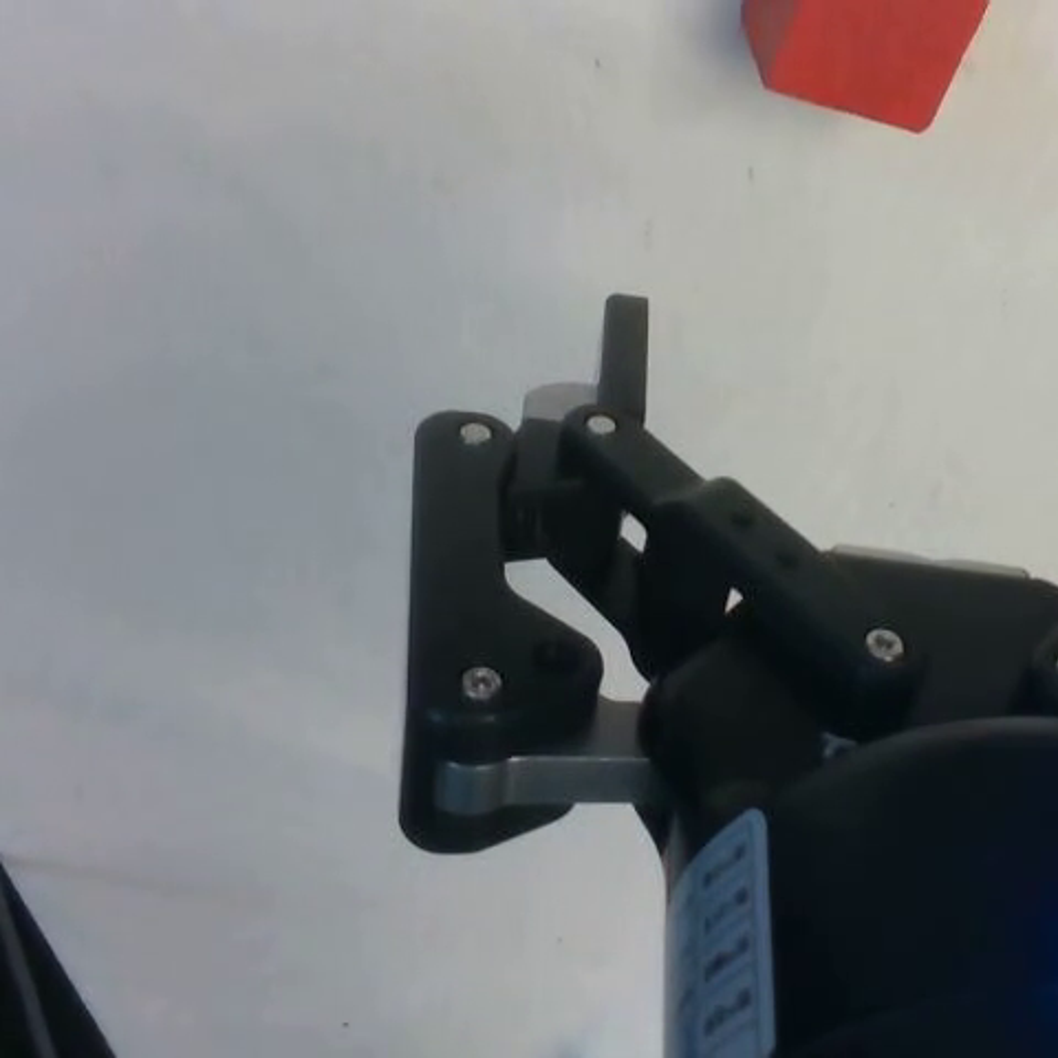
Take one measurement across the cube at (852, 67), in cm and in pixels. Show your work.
Physical size ≈ 5.3 cm
Edge pixels: (757, 67), (959, 67)
Size in pixels = 959 - 757 = 202 px
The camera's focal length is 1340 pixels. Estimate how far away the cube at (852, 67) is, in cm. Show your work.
Depth = focal length * physical size / size in pixels = 1340 * 5.3 / 202 = 35.2 cm
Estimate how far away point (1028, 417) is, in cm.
50.2
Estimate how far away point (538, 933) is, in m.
0.69
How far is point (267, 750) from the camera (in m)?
0.57
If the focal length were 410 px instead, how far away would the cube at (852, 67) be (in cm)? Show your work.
Depth = focal length * physical size / size in pixels = 410 * 5.3 / 202 = 10.8 cm
